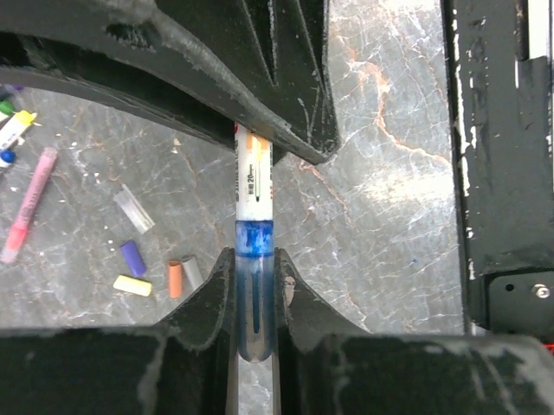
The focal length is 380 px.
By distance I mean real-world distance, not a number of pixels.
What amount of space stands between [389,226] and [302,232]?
69 millimetres

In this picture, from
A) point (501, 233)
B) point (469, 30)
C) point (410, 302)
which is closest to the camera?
point (469, 30)

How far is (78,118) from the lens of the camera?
0.999 ft

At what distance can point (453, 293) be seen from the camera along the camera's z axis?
0.31m

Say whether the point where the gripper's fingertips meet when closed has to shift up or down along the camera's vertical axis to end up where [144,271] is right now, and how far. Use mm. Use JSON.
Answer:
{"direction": "down", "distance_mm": 39}

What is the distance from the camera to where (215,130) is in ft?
0.37

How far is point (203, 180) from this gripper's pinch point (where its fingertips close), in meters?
0.17

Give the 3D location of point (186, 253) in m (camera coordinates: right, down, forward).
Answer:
(-0.079, 0.040, 0.323)

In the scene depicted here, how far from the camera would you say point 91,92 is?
0.09 meters

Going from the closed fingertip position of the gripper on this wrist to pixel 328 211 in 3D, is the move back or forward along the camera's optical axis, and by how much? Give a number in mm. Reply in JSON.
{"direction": "forward", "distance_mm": 154}

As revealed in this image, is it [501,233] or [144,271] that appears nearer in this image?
[501,233]

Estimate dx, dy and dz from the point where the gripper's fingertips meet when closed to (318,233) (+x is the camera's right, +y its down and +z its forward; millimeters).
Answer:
(41, 2, 159)

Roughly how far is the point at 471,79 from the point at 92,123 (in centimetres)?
29.5

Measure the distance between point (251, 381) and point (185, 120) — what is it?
306mm

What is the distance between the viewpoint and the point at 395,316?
12.53 inches

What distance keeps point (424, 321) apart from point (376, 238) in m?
0.08

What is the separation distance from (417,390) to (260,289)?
7.9cm

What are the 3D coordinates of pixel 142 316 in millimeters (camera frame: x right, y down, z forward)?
(-126, 101, 342)

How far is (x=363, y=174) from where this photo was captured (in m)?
0.29

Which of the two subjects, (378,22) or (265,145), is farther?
(378,22)

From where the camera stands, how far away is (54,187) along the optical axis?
321 mm

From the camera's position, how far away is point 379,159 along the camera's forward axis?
28.9cm

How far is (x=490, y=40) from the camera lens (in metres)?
0.26

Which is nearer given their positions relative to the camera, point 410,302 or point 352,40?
point 352,40

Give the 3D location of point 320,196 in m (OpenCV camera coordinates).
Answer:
(0.034, -0.009, 0.300)

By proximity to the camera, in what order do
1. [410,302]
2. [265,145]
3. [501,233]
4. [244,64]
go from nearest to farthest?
[244,64]
[265,145]
[501,233]
[410,302]

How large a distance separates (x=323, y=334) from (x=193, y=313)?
3.0 centimetres
